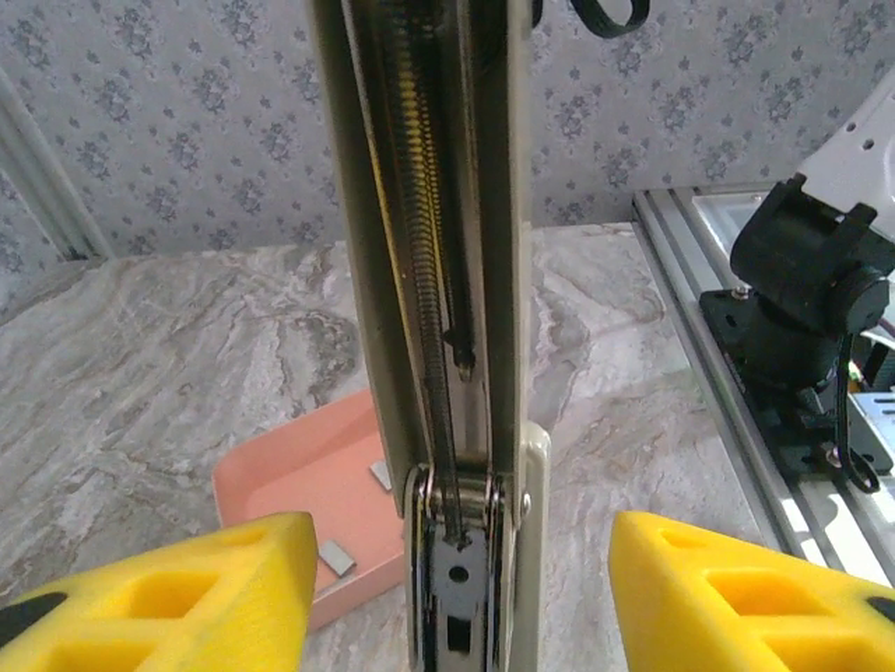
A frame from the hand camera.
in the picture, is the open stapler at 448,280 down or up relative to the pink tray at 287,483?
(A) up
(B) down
(A) up
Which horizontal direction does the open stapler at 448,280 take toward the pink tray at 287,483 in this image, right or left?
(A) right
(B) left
(B) left
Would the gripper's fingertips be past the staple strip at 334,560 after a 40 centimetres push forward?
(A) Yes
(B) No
(A) Yes
